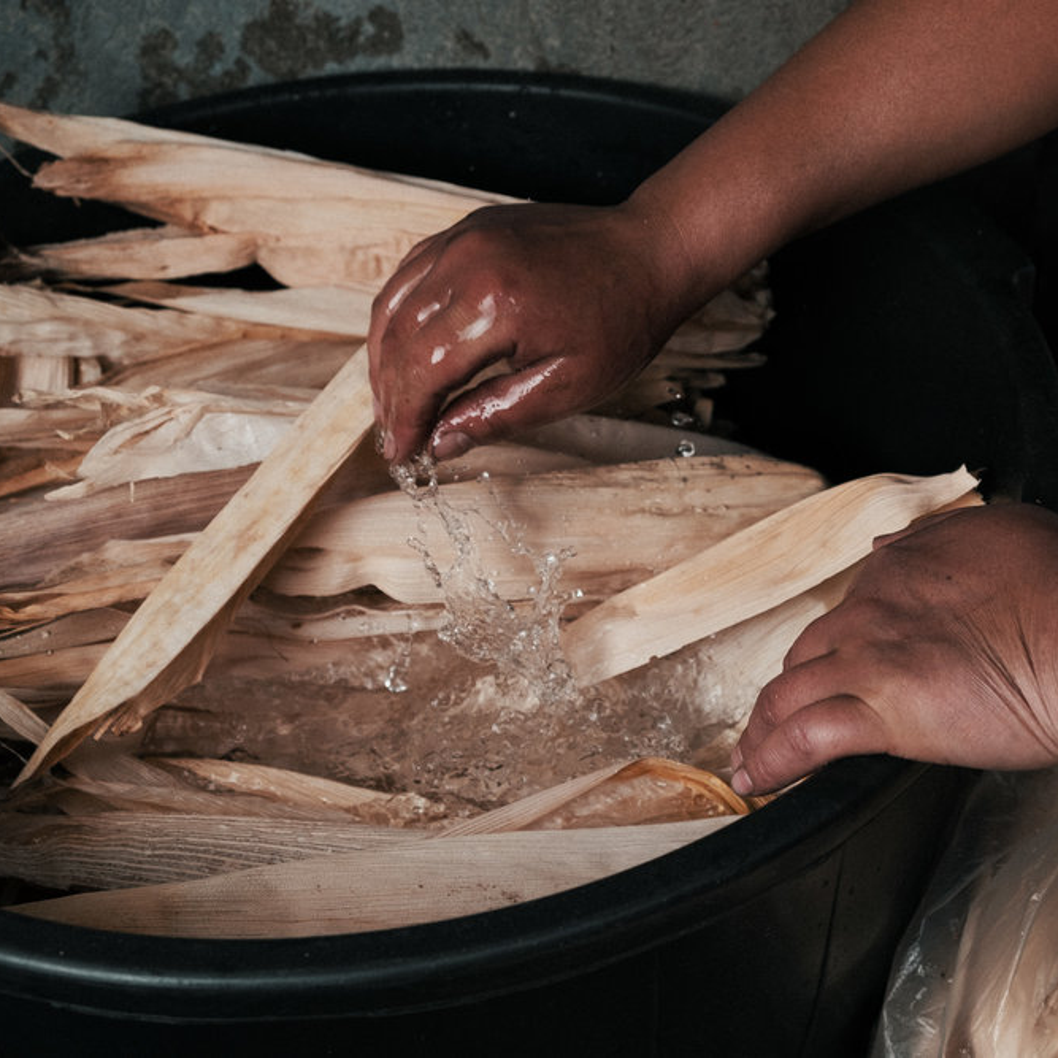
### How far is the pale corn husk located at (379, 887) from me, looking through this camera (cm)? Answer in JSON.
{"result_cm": 61.2}

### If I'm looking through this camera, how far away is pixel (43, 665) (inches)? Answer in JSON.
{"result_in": 27.9}

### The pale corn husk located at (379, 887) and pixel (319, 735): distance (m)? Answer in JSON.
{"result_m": 0.134}

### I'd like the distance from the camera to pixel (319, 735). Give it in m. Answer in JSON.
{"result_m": 0.736}

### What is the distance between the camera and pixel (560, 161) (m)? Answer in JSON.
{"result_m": 0.854}

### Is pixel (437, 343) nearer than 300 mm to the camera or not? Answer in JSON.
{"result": false}

